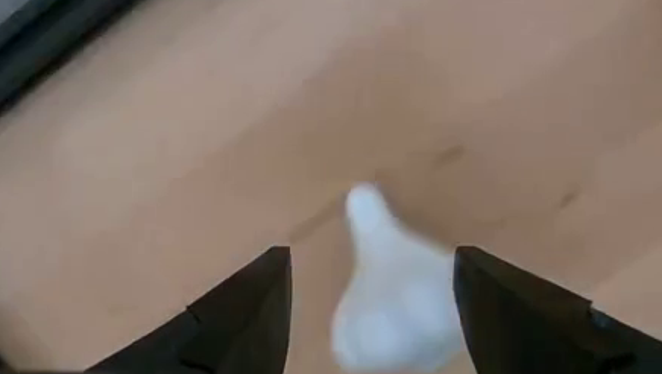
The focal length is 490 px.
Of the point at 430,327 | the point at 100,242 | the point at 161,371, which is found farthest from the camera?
the point at 100,242

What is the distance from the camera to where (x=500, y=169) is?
19.9 cm

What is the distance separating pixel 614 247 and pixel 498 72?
0.087 meters

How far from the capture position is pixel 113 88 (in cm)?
20.2

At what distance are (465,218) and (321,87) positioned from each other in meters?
0.080

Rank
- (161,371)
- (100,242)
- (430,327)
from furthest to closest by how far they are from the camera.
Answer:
(100,242)
(430,327)
(161,371)

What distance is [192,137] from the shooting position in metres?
0.204

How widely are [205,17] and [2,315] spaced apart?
0.166 meters

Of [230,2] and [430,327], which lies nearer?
[430,327]

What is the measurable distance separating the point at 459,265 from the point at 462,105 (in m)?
0.105

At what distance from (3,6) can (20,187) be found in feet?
0.245

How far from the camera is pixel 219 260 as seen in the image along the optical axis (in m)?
0.214

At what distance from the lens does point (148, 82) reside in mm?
201

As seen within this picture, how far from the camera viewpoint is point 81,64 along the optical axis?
7.91 inches

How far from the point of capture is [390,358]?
174 mm

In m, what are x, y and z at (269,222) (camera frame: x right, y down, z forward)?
(-0.026, 0.015, 0.209)

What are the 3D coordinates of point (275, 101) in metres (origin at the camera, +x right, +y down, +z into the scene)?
(-0.022, -0.035, 0.199)

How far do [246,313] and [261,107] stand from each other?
139mm

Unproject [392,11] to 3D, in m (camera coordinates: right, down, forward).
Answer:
(0.024, -0.068, 0.190)

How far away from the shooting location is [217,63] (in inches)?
7.78

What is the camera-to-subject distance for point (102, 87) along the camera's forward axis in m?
0.202

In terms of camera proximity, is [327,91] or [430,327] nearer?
[430,327]

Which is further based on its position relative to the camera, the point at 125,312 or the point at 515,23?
the point at 125,312
